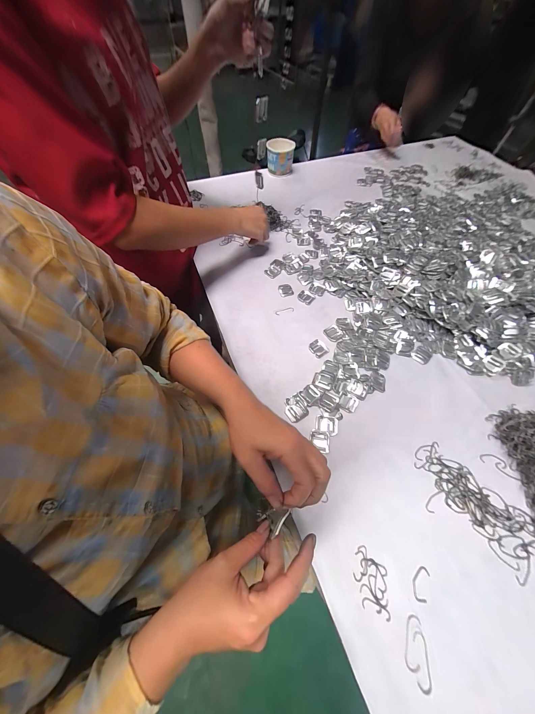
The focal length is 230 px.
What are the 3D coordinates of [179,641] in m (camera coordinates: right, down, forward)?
(-0.071, 0.229, 0.188)

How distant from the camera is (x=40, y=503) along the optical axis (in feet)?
0.54

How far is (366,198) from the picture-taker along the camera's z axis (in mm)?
715

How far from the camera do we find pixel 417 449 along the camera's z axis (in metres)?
0.37

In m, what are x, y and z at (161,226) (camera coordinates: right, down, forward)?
(-0.163, -0.201, 0.359)

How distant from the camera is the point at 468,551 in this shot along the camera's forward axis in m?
0.31

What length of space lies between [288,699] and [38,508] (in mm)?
1141

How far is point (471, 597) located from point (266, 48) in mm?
856

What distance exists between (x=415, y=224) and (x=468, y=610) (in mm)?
727

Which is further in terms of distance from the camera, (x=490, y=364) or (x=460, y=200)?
(x=460, y=200)

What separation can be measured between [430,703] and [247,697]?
34.96 inches

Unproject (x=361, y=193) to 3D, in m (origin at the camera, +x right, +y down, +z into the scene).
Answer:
(0.299, -0.520, 0.741)

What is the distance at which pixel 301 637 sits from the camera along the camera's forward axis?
783 mm

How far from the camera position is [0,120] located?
0.24 metres

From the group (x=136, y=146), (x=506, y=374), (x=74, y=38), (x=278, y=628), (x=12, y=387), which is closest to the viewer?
(x=12, y=387)

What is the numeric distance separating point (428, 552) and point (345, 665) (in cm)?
82.7

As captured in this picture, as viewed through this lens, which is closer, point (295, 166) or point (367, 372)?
point (367, 372)

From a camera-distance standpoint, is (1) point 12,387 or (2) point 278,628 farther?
(2) point 278,628

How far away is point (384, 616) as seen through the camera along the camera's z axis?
0.28m

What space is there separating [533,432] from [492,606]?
0.23 metres

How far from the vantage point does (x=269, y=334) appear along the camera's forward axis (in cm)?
48.1

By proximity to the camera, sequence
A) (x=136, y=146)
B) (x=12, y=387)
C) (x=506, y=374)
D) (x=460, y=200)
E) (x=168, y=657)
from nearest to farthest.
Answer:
(x=12, y=387), (x=168, y=657), (x=136, y=146), (x=506, y=374), (x=460, y=200)

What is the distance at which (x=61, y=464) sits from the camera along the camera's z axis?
17.4 cm
